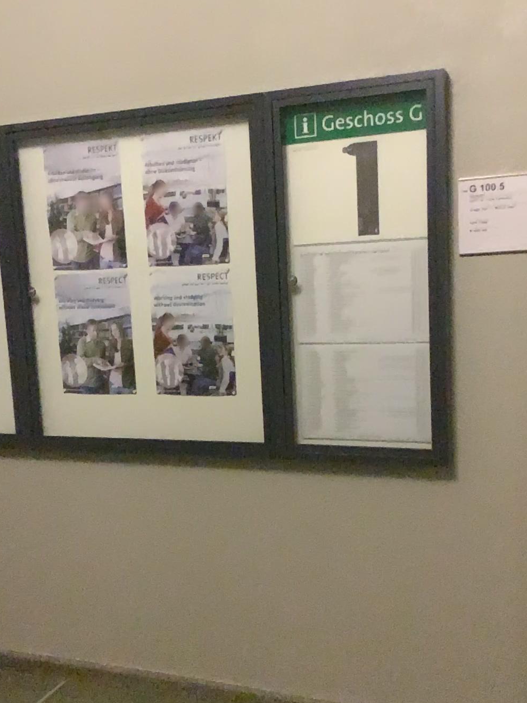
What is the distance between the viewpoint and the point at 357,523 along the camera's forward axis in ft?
8.76

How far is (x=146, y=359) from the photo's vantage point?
2.88 metres

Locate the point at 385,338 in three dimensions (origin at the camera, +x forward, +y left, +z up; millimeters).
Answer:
(2561, -368, 37)

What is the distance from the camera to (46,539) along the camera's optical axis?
313 cm

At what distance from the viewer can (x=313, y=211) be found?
2594 millimetres

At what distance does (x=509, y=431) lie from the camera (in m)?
2.45

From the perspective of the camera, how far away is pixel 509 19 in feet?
7.63

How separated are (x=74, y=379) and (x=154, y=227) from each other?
2.02 feet

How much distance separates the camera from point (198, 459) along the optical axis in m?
2.85

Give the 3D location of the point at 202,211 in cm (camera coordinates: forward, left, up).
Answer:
(273, 20, 45)

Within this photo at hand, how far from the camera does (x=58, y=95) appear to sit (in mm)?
2872

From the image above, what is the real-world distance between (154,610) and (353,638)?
732mm

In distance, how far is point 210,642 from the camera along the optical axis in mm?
2920

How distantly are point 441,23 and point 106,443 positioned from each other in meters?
1.72

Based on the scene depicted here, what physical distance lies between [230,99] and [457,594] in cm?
167

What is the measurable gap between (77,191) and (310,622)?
1636 millimetres

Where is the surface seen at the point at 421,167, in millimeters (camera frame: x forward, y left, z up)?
(2451, -455, 529)

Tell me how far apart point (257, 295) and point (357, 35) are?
0.81 meters
